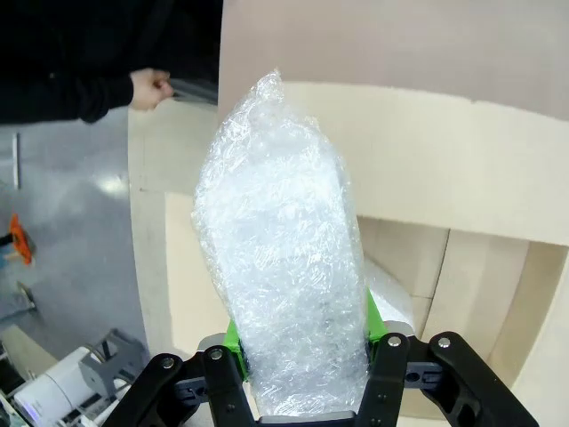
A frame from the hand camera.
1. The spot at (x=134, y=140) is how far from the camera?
Approximately 157.6 cm.
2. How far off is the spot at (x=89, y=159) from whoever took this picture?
Close to 174.4 cm.
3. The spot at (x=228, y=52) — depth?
Approximately 40.2 cm.
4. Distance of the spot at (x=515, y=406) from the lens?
It's about 6.0 cm away.
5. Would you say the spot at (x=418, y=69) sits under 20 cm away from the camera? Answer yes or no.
No.
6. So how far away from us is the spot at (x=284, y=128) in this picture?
It's roughly 10.1 cm from the lens.
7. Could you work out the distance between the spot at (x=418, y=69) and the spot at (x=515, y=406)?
approx 37.2 cm
